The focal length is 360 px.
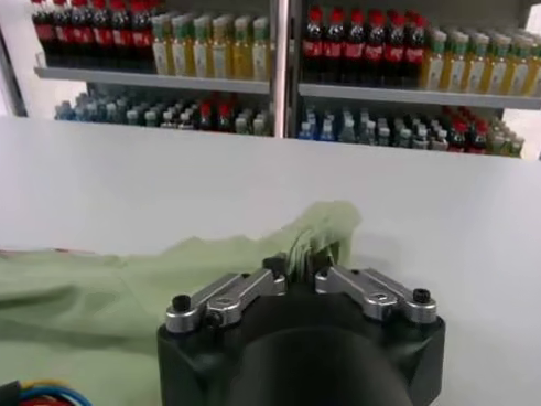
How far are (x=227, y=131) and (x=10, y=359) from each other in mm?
1217

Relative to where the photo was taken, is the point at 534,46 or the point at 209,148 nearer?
the point at 209,148

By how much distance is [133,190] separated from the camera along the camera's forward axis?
1.324 feet

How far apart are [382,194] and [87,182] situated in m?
0.332

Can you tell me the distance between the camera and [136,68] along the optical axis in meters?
1.354

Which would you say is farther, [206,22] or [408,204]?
[206,22]

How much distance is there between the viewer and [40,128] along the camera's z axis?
56.5 cm

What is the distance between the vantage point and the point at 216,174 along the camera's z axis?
1.444 ft

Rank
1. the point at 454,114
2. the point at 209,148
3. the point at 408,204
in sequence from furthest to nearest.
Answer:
the point at 454,114, the point at 209,148, the point at 408,204

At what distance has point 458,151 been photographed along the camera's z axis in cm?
124.6

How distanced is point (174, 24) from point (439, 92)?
36.85 inches

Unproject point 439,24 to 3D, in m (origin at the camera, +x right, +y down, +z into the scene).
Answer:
(0.670, -0.707, 1.374)

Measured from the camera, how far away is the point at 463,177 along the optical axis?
45.4 centimetres

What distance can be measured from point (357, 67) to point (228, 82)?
17.96 inches

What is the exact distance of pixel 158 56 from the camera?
1.313m

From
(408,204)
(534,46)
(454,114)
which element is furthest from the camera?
(454,114)

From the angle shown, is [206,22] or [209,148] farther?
[206,22]

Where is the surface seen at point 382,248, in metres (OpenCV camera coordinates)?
(0.102, 0.041, 0.318)

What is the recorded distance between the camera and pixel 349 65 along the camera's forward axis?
4.081 feet

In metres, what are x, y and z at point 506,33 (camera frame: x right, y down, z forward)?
(0.843, -0.606, 1.214)

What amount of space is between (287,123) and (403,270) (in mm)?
1055

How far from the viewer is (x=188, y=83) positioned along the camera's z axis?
1.312 m

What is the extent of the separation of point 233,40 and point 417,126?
2.452 feet
